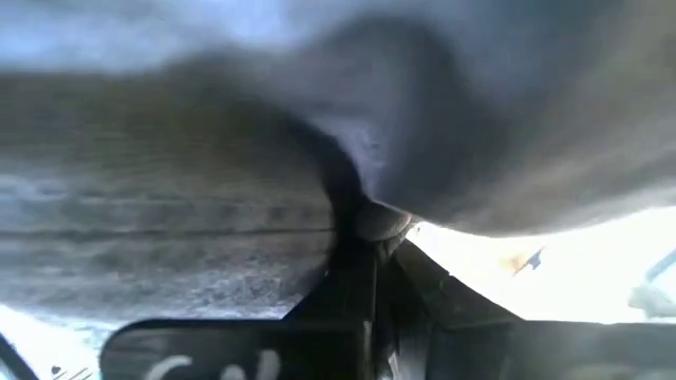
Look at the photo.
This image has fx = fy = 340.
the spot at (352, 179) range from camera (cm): 8.3
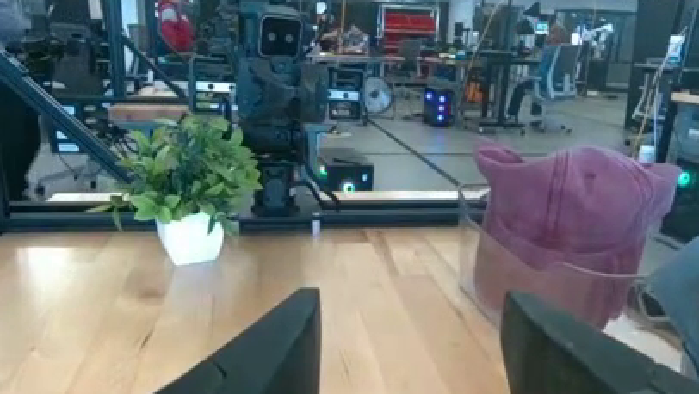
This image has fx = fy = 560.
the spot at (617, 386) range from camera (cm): 6.7
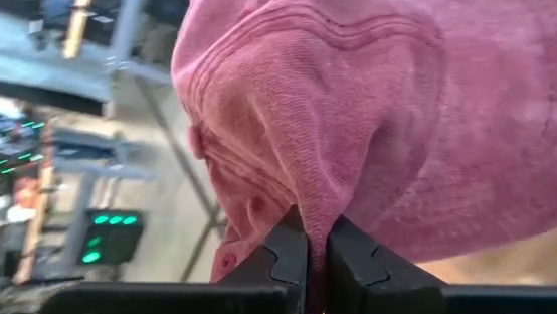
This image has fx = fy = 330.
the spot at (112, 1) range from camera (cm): 247.9
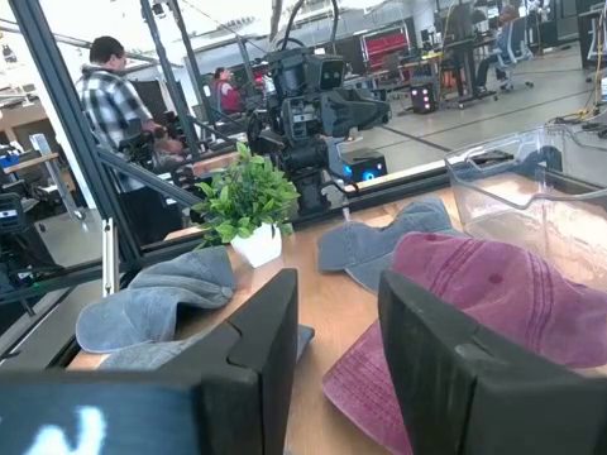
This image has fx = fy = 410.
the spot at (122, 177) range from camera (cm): 74.7
